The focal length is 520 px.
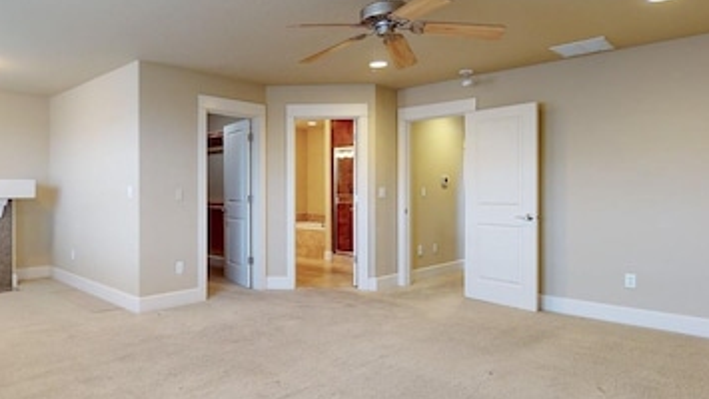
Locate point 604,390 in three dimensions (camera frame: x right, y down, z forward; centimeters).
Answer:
(139, 110, 340)

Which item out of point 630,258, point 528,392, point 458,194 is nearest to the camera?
point 528,392

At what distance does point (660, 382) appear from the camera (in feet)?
11.8

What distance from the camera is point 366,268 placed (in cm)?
608

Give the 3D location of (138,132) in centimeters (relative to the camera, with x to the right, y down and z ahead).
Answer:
(-204, -63, 462)

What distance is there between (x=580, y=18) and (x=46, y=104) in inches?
231

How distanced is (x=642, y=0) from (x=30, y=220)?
6515 millimetres

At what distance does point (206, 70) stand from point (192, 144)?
2.51 ft

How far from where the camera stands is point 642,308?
500 cm

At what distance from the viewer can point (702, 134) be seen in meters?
4.73

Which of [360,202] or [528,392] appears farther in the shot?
[360,202]

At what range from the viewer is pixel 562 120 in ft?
17.6

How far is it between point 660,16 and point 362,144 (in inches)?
114

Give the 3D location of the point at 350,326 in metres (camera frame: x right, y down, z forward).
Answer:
(-0.08, 1.06, 4.50)

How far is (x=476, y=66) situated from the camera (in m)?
5.45

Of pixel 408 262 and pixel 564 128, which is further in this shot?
pixel 408 262

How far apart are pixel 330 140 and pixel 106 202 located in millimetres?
4854

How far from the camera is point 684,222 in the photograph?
4825 millimetres

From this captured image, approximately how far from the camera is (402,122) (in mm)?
6445

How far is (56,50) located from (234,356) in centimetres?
301

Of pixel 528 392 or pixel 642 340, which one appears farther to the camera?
pixel 642 340

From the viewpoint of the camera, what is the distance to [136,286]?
4.61 metres

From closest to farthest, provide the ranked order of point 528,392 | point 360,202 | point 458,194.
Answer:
1. point 528,392
2. point 360,202
3. point 458,194
